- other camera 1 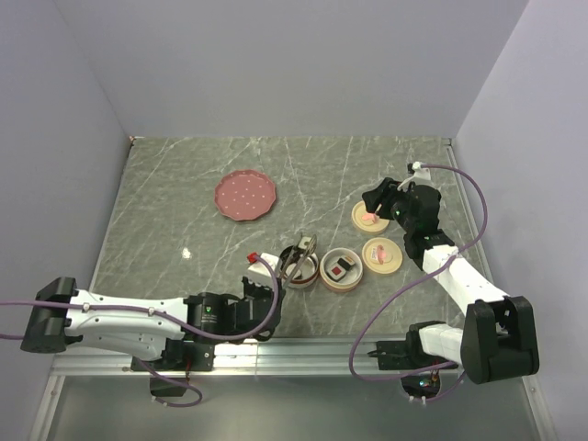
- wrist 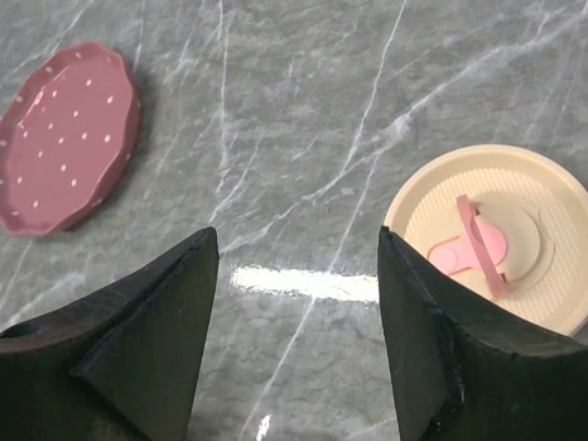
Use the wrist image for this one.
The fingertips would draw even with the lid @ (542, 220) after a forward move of 69 millimetres.
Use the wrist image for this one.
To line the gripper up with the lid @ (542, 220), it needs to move 125 millimetres to the right.
